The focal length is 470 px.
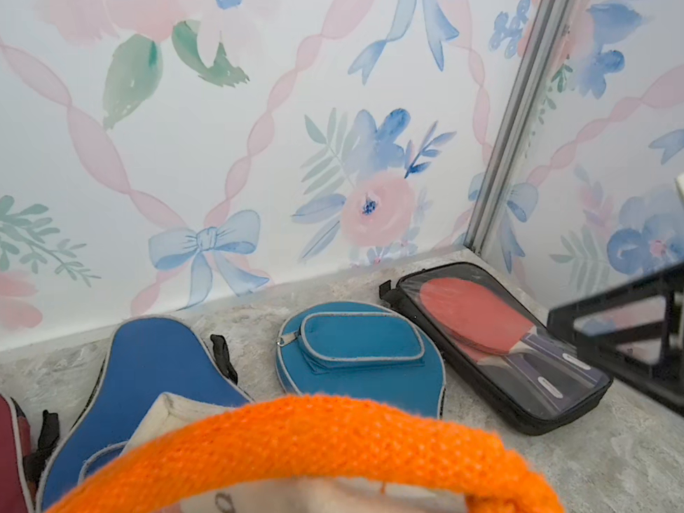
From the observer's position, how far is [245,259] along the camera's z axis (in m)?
0.64

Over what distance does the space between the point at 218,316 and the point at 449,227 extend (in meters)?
0.45

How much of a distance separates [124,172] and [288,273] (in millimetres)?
260

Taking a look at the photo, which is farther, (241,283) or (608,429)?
(241,283)

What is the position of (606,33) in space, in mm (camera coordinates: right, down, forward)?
(362, -282, 669)

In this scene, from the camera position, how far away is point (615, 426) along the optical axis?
53.8 centimetres

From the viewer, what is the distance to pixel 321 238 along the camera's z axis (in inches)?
27.47

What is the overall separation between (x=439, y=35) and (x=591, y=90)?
0.784 feet

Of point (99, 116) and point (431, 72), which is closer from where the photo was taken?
point (99, 116)

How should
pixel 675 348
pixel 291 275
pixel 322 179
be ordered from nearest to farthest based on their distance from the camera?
pixel 675 348
pixel 322 179
pixel 291 275

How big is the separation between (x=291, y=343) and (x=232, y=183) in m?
0.20

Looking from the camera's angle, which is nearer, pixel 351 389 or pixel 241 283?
pixel 351 389

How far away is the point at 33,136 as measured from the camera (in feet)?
1.48

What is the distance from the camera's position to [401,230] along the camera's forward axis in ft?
2.57

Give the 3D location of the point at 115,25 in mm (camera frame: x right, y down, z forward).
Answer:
(-204, -192, 449)

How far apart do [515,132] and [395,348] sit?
43.7 centimetres

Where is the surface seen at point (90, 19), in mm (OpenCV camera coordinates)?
(-220, -192, 437)

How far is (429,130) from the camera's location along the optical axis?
2.343 feet

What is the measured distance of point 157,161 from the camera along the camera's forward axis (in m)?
0.52

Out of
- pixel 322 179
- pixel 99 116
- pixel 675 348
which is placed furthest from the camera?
pixel 322 179

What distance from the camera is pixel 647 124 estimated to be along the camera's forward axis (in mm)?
636

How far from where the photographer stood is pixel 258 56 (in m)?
0.53

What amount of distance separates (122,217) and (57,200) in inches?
2.52
